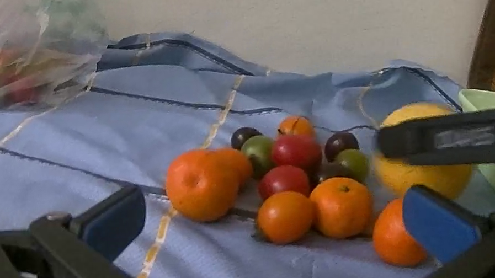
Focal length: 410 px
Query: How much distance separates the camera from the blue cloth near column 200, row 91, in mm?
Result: 407 millimeters
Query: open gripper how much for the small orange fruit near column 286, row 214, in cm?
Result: 3.0 centimeters
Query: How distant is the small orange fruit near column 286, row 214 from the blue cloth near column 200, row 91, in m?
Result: 0.225 meters
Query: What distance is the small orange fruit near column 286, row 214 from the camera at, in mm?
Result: 208 millimeters
